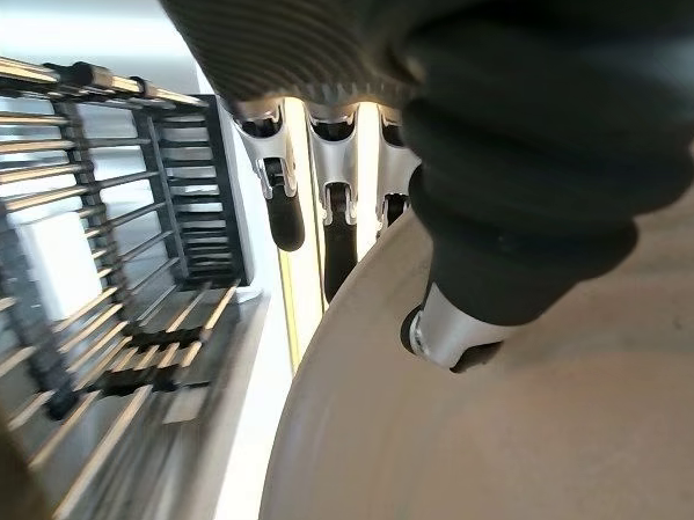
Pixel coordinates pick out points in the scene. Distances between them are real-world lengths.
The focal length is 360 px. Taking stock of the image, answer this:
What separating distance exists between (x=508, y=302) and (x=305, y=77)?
63mm

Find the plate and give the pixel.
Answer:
(542, 446)

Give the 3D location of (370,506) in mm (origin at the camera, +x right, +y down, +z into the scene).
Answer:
(8, 90, 127)

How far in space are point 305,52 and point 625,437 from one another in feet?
0.441

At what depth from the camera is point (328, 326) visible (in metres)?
0.125

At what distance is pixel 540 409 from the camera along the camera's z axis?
0.110 m

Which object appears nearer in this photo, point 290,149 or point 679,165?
point 679,165

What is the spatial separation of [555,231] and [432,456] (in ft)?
0.344

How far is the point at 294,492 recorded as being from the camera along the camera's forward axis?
12.8 cm

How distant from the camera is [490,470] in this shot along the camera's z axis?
111 mm

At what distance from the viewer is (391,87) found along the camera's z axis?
0.272 ft

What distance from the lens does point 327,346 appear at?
0.126m

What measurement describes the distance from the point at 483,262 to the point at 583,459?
0.087 meters

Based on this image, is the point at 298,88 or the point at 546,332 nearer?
the point at 298,88

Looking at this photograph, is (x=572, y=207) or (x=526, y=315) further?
(x=526, y=315)

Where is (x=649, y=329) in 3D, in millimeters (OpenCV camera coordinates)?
(90, 21, 103)

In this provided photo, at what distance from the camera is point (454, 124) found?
0.052 metres

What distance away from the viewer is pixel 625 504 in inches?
3.92
